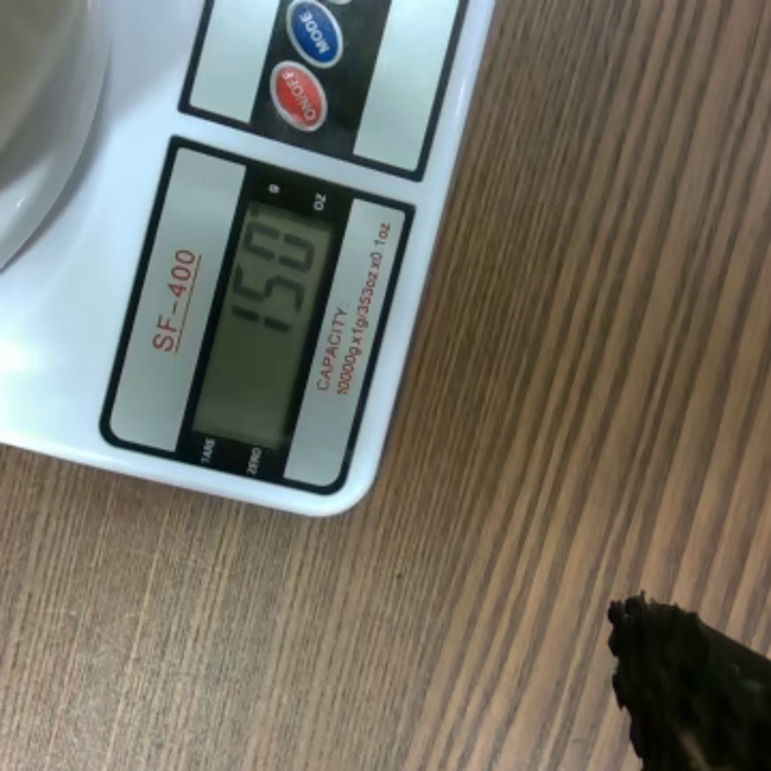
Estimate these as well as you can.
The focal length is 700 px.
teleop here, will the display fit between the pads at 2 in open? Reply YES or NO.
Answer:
YES
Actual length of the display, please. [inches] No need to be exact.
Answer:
2
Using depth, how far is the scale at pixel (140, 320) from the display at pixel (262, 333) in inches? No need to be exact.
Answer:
1
